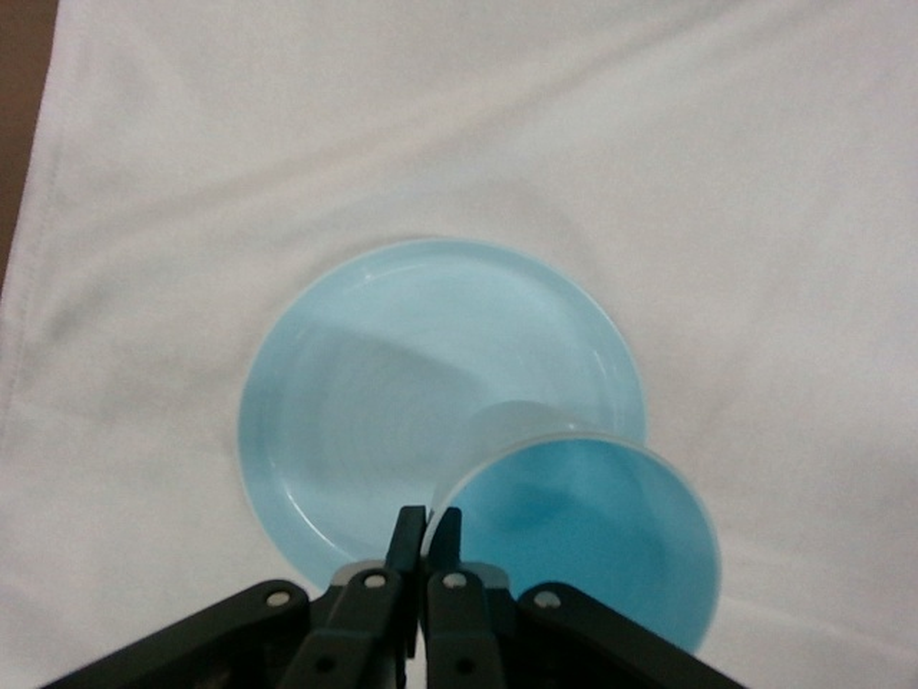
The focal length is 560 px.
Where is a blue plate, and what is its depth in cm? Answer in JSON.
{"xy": [428, 330], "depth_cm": 25.1}
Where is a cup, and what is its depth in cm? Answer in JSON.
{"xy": [568, 503], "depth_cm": 21.0}
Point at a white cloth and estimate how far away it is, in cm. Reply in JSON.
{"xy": [709, 158], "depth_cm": 24.6}
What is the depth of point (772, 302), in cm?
26.2
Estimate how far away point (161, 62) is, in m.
0.23
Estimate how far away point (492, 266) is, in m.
0.25
